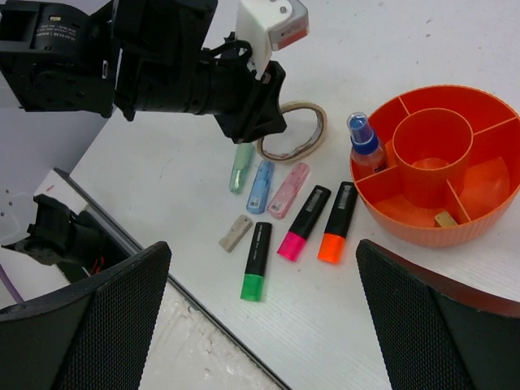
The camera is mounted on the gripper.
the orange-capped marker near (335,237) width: 2.5 cm
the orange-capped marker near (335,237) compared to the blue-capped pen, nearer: the orange-capped marker
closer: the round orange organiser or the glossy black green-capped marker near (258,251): the round orange organiser
